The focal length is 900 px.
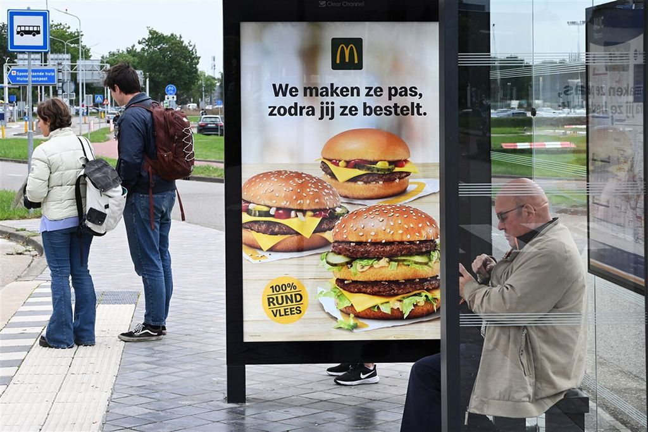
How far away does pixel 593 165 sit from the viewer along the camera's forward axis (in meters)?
3.24

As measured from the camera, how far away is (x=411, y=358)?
5.20 meters

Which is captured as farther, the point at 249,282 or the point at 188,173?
the point at 188,173

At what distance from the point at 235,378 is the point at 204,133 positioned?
172 feet

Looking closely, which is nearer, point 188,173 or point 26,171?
point 188,173

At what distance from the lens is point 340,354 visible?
17.0 feet

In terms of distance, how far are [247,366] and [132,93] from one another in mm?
2271

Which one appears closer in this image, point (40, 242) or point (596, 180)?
point (596, 180)

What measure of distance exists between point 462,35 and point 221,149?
1509 inches

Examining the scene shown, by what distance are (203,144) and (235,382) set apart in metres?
39.6

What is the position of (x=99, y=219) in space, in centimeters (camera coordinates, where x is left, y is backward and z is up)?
(162, -648, -3)

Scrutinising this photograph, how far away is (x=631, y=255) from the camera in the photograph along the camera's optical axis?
3230mm

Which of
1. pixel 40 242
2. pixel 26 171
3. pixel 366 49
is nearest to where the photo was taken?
pixel 366 49

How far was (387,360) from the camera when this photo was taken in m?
5.23

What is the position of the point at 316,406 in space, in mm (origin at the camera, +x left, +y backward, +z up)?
(48, -5418, -1152)

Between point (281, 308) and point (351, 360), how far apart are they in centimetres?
51

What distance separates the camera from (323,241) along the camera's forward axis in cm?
514

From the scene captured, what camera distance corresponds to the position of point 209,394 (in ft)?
18.6

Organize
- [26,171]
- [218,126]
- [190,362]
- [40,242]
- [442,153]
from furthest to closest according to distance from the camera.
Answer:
[218,126], [26,171], [40,242], [190,362], [442,153]

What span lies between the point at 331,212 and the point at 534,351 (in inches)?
82.1

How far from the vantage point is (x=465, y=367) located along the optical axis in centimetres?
324

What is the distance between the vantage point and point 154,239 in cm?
689

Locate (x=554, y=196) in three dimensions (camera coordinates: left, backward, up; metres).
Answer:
(-0.83, -3.25, 0.07)
